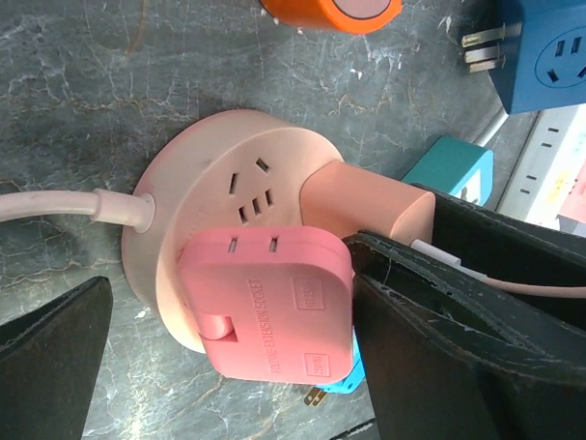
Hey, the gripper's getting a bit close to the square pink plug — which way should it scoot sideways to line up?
right
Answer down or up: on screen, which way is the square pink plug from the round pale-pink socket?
down
